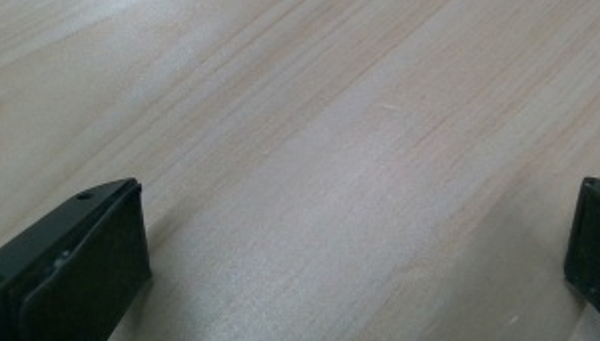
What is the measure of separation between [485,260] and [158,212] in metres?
0.08

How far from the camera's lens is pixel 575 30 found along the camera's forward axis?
0.429 feet

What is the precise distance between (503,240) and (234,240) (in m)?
0.07

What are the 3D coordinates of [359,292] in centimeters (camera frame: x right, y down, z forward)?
(1.4, 2.9, 10.1)

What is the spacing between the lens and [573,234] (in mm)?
84

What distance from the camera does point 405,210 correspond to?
109 millimetres

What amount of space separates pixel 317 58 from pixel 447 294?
74 millimetres

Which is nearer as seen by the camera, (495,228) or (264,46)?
(495,228)

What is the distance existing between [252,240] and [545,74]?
0.10 meters

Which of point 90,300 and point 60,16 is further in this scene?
point 60,16

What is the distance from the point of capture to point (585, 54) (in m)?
0.13

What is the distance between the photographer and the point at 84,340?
0.228 ft

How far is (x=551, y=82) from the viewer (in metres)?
0.12

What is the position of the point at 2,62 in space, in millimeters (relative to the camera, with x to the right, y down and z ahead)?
(-88, -32, 130)

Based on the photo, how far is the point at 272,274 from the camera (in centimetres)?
10.4

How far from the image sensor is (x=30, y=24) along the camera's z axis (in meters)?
0.14

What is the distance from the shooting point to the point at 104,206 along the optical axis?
7.6 centimetres

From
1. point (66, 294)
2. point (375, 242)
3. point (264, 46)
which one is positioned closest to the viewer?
point (66, 294)

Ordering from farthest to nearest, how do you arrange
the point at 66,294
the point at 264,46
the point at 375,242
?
the point at 264,46
the point at 375,242
the point at 66,294

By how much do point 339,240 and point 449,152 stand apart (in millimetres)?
38

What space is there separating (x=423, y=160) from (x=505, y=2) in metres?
0.07

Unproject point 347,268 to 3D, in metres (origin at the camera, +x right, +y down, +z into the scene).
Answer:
(0.012, 0.023, 0.104)

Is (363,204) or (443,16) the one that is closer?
(363,204)
